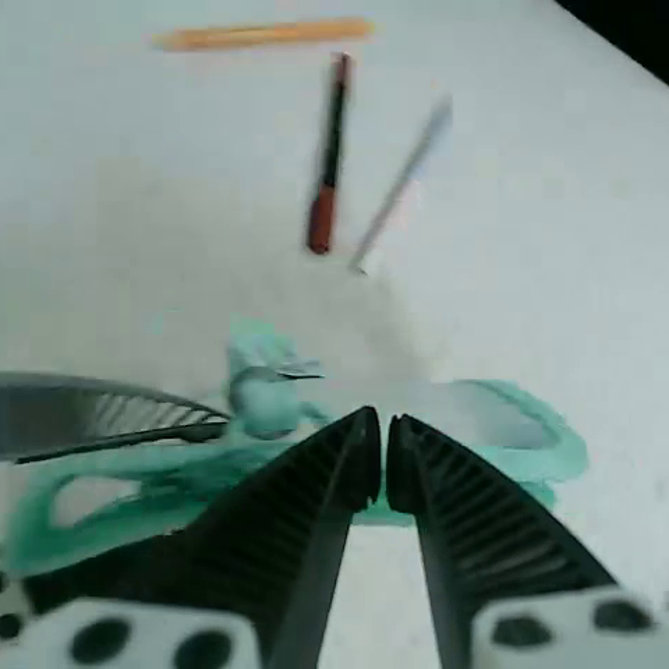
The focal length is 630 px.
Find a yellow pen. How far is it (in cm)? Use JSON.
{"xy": [262, 32], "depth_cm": 40.4}
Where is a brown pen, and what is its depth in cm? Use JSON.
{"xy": [328, 158], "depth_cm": 38.5}
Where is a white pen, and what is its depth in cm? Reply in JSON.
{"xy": [403, 187], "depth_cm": 39.2}
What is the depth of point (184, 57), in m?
0.40
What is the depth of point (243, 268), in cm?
36.2
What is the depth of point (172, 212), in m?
0.36
